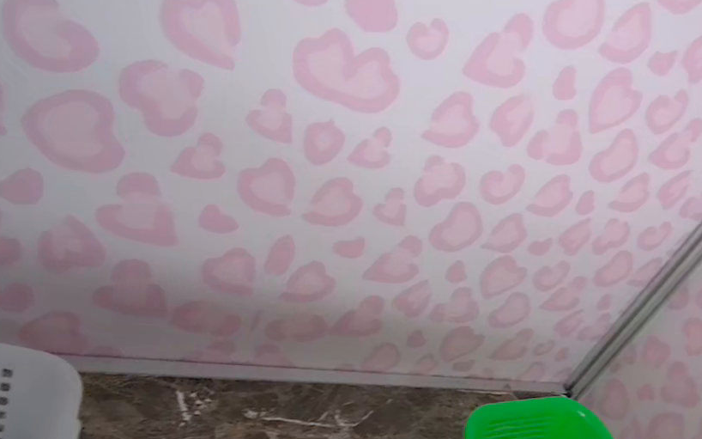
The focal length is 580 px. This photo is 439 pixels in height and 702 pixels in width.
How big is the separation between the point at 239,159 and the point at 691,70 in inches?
20.44

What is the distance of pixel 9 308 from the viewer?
669 mm

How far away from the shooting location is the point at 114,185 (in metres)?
0.614

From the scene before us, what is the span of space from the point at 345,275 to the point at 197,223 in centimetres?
17.3

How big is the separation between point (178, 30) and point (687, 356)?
0.786 m

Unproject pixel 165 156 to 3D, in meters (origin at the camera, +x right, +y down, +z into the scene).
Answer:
(-0.159, -0.047, 0.607)

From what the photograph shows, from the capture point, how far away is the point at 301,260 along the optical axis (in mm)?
709

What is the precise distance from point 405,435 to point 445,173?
1.082ft

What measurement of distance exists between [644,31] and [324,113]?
354 millimetres

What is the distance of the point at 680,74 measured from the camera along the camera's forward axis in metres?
0.654

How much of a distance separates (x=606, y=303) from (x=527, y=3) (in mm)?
504

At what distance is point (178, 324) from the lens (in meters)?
0.725

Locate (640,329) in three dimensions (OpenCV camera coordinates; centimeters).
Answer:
(49.5, 17.2, 90.3)

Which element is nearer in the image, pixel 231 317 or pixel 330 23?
pixel 330 23

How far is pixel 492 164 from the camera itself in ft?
2.235

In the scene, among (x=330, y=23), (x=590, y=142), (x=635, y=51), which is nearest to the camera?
(x=330, y=23)

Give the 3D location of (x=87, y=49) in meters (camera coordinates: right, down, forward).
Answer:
(-0.192, -0.116, 0.546)

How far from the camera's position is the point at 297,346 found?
2.578 ft

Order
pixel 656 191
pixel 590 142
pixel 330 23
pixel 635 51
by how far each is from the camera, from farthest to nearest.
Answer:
1. pixel 656 191
2. pixel 590 142
3. pixel 635 51
4. pixel 330 23

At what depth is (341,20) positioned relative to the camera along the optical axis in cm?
56.4

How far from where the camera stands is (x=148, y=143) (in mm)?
597

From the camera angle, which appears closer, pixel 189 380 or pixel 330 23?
pixel 330 23
